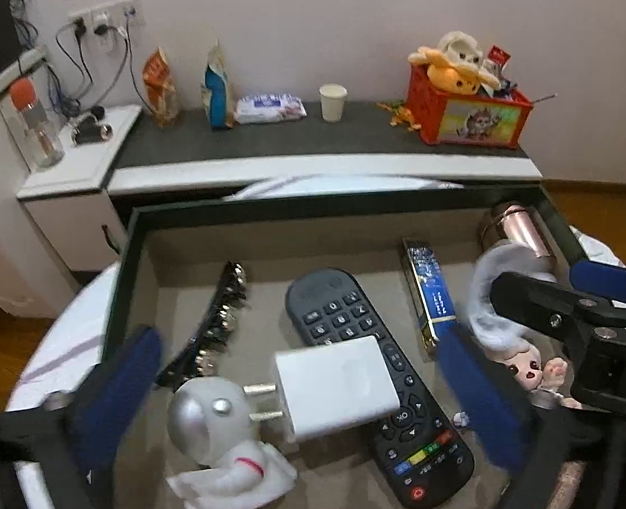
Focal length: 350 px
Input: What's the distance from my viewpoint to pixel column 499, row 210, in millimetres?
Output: 216
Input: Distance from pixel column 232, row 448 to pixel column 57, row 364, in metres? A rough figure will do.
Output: 0.15
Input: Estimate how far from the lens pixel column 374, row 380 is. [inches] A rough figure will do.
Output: 6
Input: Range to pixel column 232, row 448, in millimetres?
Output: 122
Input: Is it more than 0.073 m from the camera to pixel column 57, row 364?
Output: yes
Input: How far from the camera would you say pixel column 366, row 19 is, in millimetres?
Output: 792
